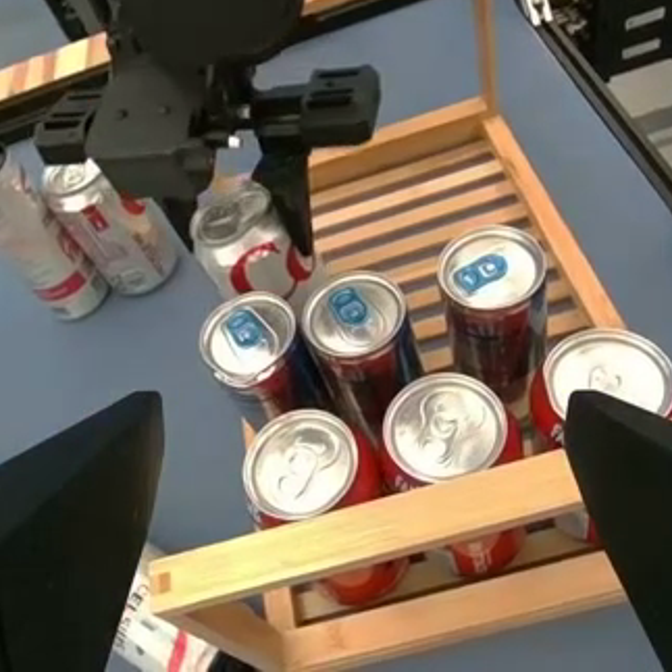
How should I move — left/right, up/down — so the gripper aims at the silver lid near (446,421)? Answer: 0.053 m right, then 0.095 m down.
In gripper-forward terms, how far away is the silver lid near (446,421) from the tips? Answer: Approximately 0.167 m.
